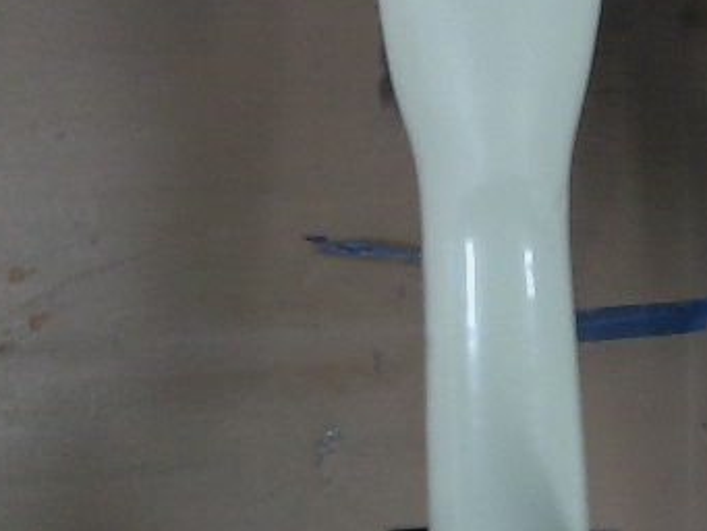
does pixel 235,426 sit further than 70 cm away from the lens
(Y/N)

N

Measure how far pixel 662,337 and pixel 687,502 are from each other. A rough figure will do.

Roughly 5 cm

Find the depth of pixel 662,337. A rough figure will do.

Roughly 29 cm

So how far away from us is pixel 664,222 in this picture? A rough figure will do.

Roughly 28 cm

I want to know how far pixel 687,502 is from the camera. A rough figure will do.

Roughly 30 cm

